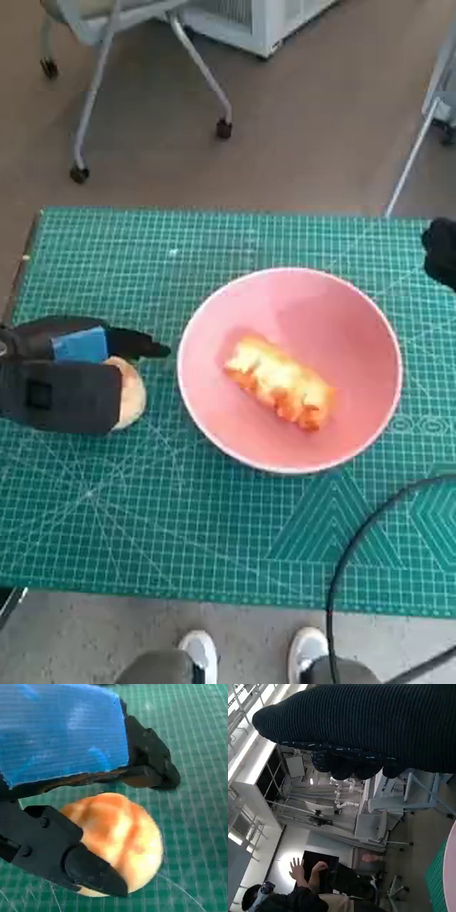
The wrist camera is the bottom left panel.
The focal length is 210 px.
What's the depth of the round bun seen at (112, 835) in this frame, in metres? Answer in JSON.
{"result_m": 0.124}

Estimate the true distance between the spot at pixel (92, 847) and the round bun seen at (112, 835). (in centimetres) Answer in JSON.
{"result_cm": 1.4}

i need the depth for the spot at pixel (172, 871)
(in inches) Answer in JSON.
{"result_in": 6.0}

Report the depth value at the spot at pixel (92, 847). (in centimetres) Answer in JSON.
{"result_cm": 11.9}

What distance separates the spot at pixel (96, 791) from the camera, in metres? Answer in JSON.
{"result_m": 0.203}

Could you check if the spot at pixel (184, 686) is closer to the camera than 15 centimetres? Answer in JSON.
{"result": false}

